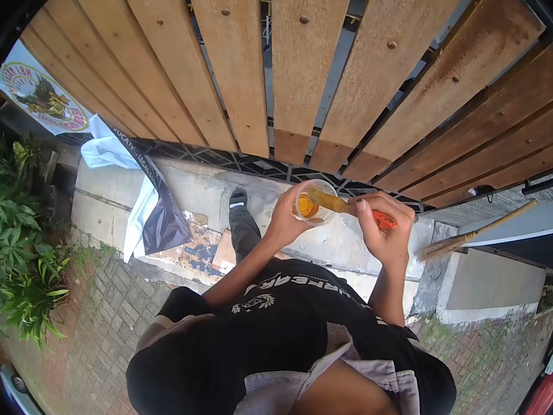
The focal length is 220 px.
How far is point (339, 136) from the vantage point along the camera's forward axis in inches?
26.84

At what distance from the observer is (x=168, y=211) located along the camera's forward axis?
141.1 centimetres

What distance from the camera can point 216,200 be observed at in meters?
1.418

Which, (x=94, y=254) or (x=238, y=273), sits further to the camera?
(x=94, y=254)

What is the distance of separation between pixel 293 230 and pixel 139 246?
1508 mm

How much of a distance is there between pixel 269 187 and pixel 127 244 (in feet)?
3.925

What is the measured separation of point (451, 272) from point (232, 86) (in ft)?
6.758

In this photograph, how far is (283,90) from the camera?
52.4 centimetres

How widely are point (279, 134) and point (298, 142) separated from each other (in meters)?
0.085

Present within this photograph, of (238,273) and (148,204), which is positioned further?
(148,204)

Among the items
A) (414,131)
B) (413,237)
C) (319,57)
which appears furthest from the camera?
(413,237)

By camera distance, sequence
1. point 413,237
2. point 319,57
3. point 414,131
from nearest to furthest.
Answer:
point 319,57
point 414,131
point 413,237

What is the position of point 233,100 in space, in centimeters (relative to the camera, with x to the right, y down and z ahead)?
(-13.7, -33.8, 61.6)

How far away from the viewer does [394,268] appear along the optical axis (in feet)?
0.897

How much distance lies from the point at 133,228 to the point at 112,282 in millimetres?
636

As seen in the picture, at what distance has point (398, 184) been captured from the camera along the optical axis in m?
0.925

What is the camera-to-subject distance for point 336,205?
32.0cm

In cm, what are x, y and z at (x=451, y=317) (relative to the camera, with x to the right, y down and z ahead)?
(164.6, 103.1, 133.2)

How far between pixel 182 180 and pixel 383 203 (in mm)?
1459

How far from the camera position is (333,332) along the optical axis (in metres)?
0.198

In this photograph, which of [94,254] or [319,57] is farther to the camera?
[94,254]

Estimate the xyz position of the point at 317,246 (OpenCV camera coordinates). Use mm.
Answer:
(272, 259, 1404)

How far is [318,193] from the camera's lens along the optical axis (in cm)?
35.0
